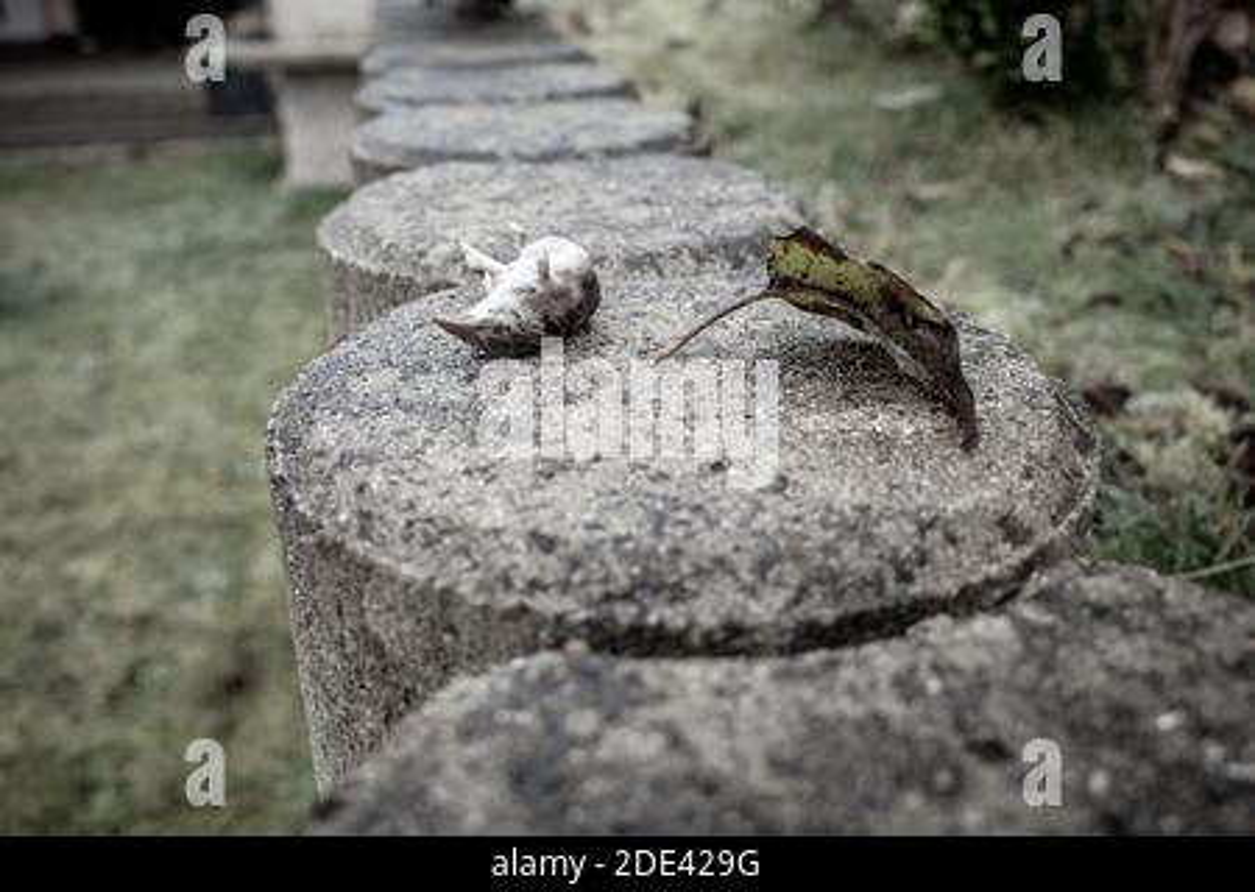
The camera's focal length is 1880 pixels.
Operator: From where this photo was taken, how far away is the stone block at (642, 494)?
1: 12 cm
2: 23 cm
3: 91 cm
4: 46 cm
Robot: 4
